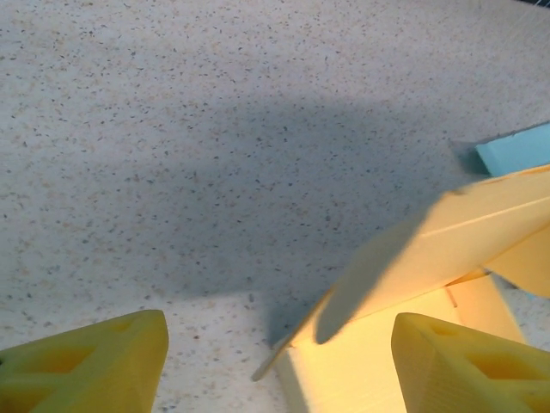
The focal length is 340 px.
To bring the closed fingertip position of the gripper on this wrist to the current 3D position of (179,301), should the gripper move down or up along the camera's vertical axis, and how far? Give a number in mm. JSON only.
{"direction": "down", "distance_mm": 25}

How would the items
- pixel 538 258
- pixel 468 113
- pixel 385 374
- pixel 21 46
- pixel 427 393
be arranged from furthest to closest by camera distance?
pixel 468 113, pixel 21 46, pixel 385 374, pixel 538 258, pixel 427 393

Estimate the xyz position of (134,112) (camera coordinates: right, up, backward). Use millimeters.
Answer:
(-106, 70, -251)

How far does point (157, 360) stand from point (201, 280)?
0.422 feet

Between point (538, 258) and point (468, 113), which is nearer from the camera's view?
point (538, 258)

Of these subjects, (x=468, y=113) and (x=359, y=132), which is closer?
(x=359, y=132)

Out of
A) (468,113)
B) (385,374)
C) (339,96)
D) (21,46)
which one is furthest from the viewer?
(468,113)

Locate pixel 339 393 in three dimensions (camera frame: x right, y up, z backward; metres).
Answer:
(0.040, -0.118, -0.209)

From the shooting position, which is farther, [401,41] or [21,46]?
[401,41]

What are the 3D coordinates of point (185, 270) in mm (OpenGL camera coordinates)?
(-58, -42, -215)

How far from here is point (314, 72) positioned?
0.32 m

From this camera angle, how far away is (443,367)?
6.7 cm

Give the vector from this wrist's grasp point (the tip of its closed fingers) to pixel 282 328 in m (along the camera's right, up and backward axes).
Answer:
(0.003, -0.045, -0.124)

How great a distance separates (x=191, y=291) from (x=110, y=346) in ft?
0.47

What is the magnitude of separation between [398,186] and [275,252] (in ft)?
0.42

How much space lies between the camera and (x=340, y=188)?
27.3 centimetres

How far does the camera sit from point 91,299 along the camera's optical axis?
19.5cm

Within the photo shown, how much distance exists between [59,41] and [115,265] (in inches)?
7.33

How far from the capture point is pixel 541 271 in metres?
0.20

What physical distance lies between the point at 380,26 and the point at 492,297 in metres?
0.30

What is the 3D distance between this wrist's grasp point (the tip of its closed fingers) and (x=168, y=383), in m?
0.13

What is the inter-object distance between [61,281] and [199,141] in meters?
0.13

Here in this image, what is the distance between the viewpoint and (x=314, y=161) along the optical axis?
0.907 feet

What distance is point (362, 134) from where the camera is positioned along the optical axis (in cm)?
30.2

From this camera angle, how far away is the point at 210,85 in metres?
0.28

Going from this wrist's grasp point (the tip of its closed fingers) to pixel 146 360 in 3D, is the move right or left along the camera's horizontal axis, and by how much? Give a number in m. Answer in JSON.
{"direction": "left", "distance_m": 0.033}

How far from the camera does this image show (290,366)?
191 mm
